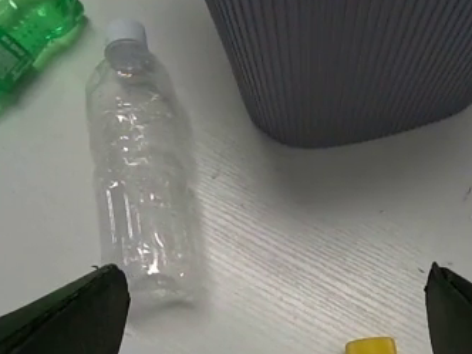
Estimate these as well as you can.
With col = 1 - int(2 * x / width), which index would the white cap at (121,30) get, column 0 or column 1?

Column 1

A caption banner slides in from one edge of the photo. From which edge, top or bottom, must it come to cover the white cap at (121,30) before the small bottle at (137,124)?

Top

